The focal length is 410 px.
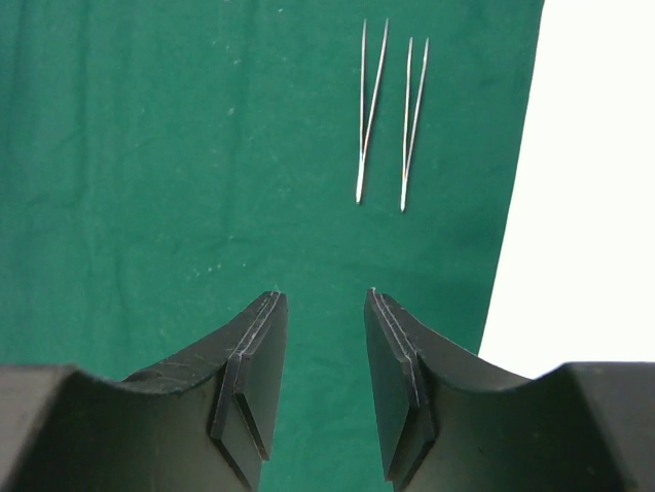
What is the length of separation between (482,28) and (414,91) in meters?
0.06

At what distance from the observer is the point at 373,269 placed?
30.2cm

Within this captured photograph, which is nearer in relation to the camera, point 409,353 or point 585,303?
point 409,353

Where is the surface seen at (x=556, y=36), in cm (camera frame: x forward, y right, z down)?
(26.8, 15.3, -14.0)

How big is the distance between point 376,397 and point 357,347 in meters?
0.19

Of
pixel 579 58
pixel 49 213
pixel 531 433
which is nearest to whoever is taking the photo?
pixel 531 433

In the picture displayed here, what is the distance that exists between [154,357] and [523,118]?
342 mm

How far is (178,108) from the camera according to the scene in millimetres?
322

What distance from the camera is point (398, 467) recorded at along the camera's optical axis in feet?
0.29

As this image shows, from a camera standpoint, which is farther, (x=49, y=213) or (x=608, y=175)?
(x=49, y=213)

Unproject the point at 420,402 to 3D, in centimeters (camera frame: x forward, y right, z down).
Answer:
(6.9, 1.6, 2.7)

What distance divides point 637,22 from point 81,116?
0.42m

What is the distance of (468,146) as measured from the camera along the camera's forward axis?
284 millimetres

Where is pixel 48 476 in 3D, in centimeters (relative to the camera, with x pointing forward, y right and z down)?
(3.0, -2.1, 1.7)

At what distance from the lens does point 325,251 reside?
0.31 m

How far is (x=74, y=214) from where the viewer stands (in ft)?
1.14

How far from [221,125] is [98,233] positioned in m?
0.14

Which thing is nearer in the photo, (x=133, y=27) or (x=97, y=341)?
(x=133, y=27)

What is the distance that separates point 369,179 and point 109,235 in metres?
0.22

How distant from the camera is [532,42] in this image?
271 mm

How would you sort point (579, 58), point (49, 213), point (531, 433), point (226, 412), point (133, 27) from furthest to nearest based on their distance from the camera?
point (49, 213)
point (133, 27)
point (579, 58)
point (226, 412)
point (531, 433)

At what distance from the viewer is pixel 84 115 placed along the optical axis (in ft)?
1.11

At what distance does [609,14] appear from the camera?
0.857ft
